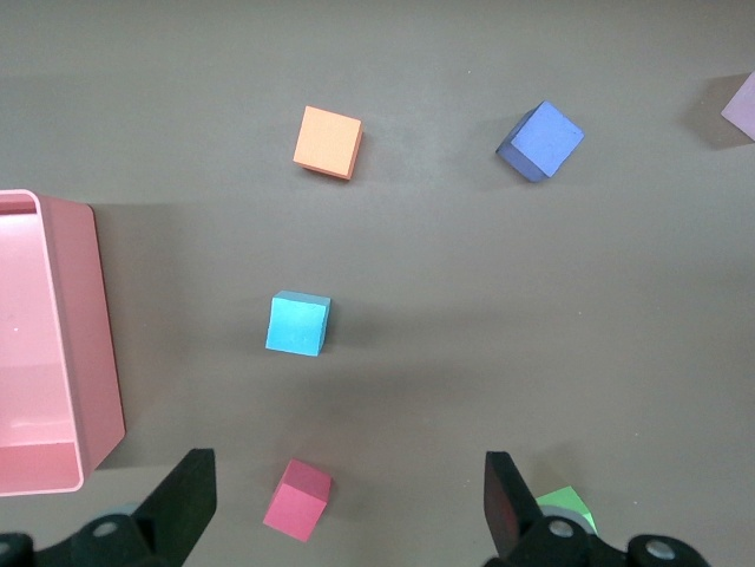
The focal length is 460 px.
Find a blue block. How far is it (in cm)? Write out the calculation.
Pixel: (544, 138)
Edge pixels: (517, 123), (563, 161)
Size in the image = sqrt((563 - 517)**2 + (161 - 123)**2) = 60 px
Real size ~ 6.4 cm
Distance from the camera = focal length * real size / size in the image = 460 * 6.4 / 60 = 49.1 cm
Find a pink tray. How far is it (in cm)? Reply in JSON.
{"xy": [45, 325], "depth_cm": 56.6}
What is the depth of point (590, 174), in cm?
55.7
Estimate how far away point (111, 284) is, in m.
0.564
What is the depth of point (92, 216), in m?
0.545
